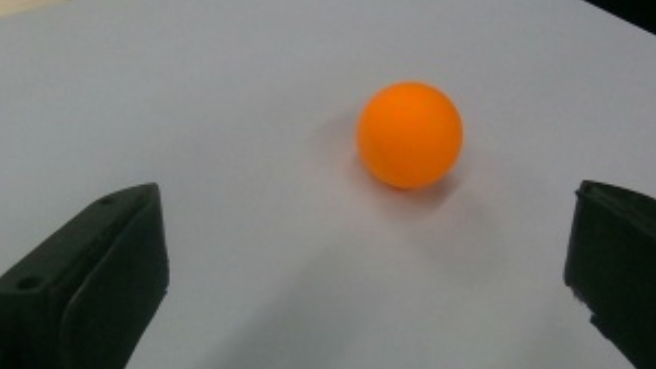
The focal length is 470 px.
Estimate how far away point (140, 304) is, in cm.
8.2
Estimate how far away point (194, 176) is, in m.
0.180
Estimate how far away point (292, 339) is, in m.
0.144
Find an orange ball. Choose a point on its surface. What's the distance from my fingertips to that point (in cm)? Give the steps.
Where the fingertips would meet: pixel (359, 207), depth ≈ 11.4 cm
Orange ball: pixel (409, 124), depth ≈ 16.5 cm
Ahead = object depth − fingertip depth = 16.5 − 11.4 = 5.1 cm
Right of the fingertips ≈ 2.2 cm
Down from the fingertips ≈ -2.5 cm
Distance = √(ahead² + right² + down²) = √(5.1² + 2.2² + (-2.5)²) = 6.1 cm
